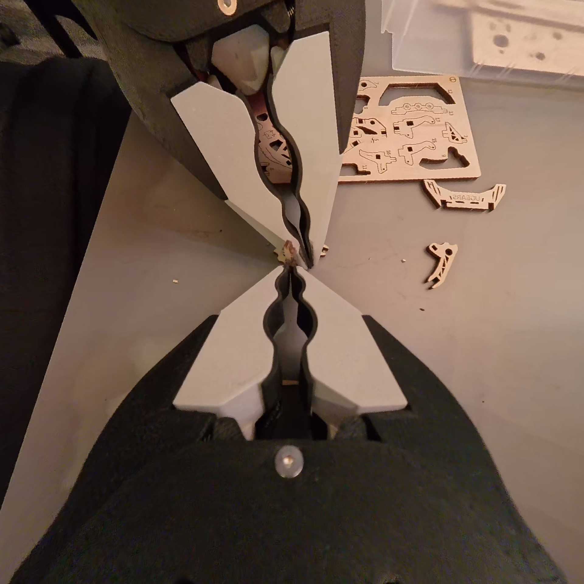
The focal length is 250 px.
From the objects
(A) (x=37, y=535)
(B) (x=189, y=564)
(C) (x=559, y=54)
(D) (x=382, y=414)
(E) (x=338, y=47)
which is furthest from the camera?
(C) (x=559, y=54)

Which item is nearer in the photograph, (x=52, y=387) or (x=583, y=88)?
(x=52, y=387)

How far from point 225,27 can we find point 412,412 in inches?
5.33

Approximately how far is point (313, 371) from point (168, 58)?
4.57 inches

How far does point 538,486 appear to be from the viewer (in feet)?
0.446

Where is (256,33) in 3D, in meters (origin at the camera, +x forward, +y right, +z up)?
(0.096, -0.014, 0.101)

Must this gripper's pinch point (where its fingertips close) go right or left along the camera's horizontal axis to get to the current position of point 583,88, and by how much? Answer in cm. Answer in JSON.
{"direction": "right", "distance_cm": 23.4}

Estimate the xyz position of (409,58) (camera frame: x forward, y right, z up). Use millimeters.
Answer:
(189, 91, 180)

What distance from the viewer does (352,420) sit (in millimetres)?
60

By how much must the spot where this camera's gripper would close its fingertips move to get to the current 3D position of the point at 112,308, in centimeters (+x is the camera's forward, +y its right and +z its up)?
(-0.1, -11.2, -2.5)

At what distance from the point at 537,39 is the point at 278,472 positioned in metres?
0.300

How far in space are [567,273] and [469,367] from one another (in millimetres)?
97

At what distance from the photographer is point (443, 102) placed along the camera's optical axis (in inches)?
7.61

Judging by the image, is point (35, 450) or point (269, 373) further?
point (35, 450)

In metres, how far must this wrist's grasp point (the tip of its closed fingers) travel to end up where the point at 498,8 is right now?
0.209

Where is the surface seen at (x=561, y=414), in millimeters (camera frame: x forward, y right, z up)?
(144, 159, -72)

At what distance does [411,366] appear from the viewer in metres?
0.075

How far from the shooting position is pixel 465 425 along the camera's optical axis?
0.197ft

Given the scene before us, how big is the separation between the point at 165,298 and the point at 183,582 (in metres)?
0.139

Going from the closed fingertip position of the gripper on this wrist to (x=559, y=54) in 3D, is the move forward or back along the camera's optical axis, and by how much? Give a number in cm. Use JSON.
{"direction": "forward", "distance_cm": 2.9}

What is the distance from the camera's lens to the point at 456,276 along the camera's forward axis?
6.37 inches

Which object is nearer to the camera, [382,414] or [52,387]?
[382,414]

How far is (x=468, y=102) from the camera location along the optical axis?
0.632 ft

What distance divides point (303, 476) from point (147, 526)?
0.027m

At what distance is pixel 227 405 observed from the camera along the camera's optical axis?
0.064 metres

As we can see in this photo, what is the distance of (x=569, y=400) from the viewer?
0.479 ft

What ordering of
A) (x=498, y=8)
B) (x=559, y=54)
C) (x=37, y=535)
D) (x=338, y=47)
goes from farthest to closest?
1. (x=559, y=54)
2. (x=498, y=8)
3. (x=37, y=535)
4. (x=338, y=47)
